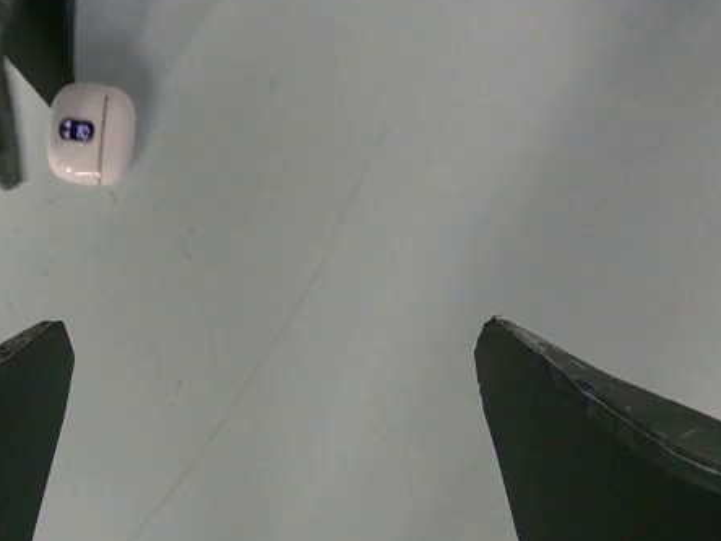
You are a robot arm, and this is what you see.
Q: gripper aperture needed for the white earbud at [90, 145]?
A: 0.044 metres
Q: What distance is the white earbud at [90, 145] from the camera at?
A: 0.373 metres
